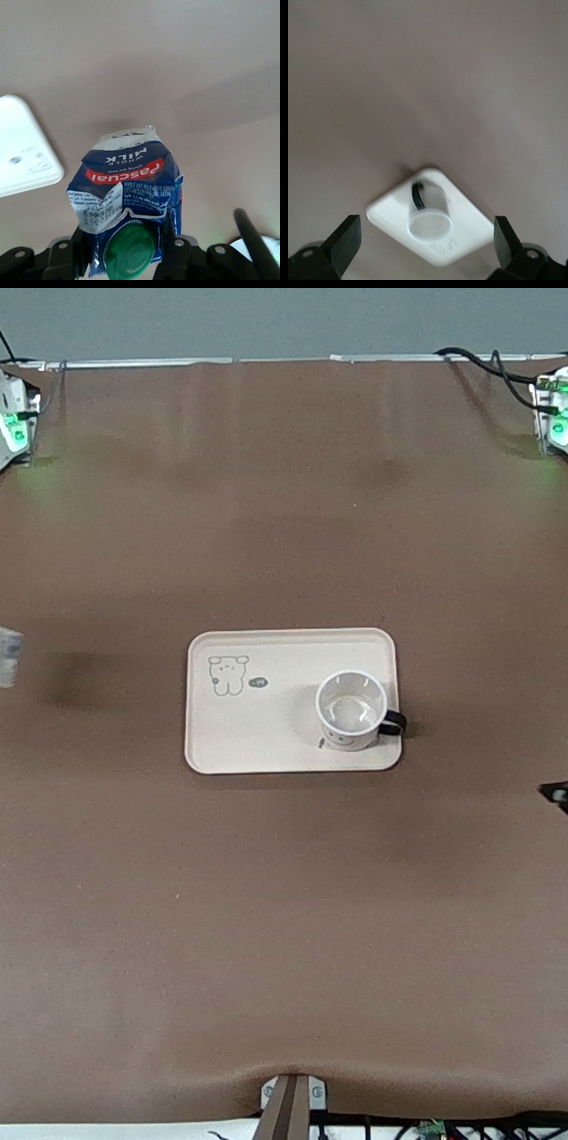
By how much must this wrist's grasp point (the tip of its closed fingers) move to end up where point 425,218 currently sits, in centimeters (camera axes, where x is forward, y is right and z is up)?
(31.6, -0.4, -10.4)

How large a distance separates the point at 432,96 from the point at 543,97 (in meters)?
0.22

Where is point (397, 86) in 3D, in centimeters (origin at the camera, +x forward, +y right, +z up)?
(41.0, -5.4, 9.6)

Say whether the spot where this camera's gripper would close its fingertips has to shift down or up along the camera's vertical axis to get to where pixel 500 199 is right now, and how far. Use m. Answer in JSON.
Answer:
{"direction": "down", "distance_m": 0.087}

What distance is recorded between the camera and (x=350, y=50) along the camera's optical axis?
37.8 cm

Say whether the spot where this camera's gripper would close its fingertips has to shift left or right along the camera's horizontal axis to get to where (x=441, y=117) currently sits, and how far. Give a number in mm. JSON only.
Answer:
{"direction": "right", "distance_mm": 26}

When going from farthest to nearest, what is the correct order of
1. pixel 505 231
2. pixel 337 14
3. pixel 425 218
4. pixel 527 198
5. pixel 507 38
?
pixel 527 198, pixel 425 218, pixel 507 38, pixel 337 14, pixel 505 231

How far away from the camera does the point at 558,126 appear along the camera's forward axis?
1.511 feet

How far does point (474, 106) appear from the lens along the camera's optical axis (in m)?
0.43

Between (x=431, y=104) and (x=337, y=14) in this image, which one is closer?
(x=337, y=14)

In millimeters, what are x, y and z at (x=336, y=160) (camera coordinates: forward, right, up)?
(481, -191, -43)

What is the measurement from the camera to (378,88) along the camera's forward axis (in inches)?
16.17

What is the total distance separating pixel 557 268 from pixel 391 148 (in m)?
0.40

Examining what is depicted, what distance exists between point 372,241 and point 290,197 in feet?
0.76

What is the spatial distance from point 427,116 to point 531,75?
20.8 centimetres

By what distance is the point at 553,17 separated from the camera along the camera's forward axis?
361 mm

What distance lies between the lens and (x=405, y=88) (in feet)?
1.35

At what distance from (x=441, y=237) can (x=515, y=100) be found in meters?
0.32

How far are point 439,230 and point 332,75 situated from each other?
365mm

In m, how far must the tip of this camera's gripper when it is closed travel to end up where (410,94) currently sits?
0.29

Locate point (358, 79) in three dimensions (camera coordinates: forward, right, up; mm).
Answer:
(401, -121, 106)

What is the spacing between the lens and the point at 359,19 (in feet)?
1.17

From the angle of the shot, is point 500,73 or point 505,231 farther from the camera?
point 500,73

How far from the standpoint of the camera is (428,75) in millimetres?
403

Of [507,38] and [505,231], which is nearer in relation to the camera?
[505,231]

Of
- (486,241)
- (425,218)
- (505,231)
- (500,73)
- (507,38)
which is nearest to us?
(505,231)

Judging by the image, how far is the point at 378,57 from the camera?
0.39 m
